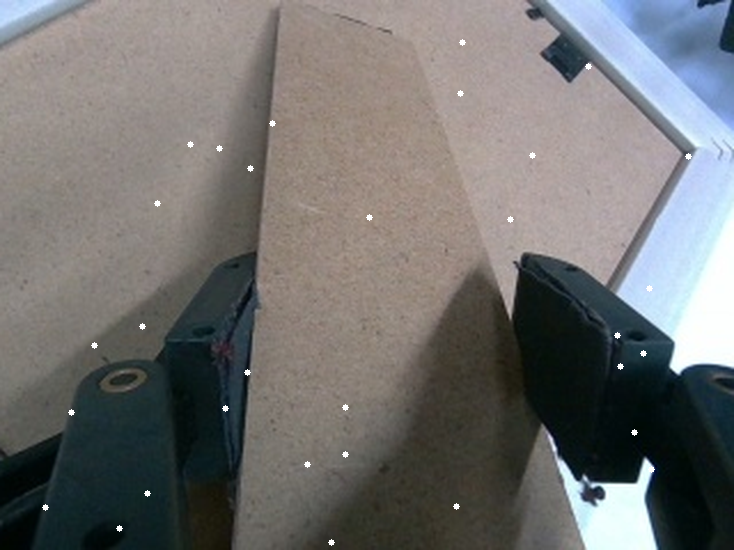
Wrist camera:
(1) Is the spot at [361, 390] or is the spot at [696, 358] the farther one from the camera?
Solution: The spot at [696, 358].
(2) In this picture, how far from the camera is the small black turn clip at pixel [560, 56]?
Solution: 19.5 cm.
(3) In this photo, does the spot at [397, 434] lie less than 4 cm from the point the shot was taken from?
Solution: No.
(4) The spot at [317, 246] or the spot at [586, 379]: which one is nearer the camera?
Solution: The spot at [586, 379].
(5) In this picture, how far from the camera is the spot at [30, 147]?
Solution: 11.7 cm.
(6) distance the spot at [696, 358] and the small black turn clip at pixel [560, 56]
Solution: 12.2 cm.
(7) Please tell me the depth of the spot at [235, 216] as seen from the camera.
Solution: 12.0 cm.
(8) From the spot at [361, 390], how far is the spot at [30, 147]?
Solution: 10.1 cm.
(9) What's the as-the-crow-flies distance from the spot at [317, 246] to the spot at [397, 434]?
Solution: 4.0 cm.
